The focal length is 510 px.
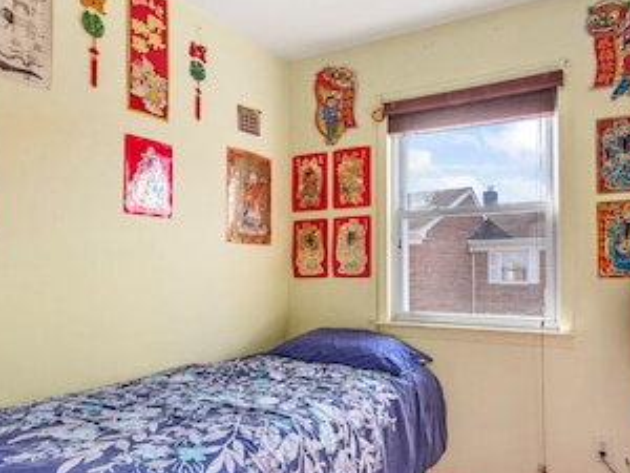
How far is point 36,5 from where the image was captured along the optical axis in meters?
2.22

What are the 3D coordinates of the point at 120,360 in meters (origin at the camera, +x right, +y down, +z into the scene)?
(-0.89, 0.59, 2.42)

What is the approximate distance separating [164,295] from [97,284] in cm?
37

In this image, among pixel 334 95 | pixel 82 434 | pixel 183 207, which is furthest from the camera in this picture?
pixel 334 95

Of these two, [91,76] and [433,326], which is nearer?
[91,76]

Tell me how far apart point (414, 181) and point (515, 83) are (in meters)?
0.77

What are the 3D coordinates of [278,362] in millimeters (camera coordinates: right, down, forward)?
(-182, 684, 2701)

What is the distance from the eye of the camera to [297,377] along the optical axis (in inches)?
91.7

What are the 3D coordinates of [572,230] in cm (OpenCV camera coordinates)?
(131, -3, 247)

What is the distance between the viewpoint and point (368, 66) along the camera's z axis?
320 cm

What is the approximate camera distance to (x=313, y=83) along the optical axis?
3416 millimetres

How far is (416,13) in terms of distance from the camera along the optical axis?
2.84 m

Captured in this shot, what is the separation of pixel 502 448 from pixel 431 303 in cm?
88

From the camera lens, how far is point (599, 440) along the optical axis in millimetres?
2310

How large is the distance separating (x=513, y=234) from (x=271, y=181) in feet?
5.08

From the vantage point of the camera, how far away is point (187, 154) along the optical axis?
9.26 ft

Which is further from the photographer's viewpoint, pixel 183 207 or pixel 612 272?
pixel 183 207

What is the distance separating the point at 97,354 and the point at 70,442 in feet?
2.94

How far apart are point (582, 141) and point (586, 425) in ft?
4.64

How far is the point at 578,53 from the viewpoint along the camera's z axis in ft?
8.26

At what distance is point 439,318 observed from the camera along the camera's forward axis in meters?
2.89

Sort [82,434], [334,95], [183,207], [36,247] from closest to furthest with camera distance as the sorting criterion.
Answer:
1. [82,434]
2. [36,247]
3. [183,207]
4. [334,95]
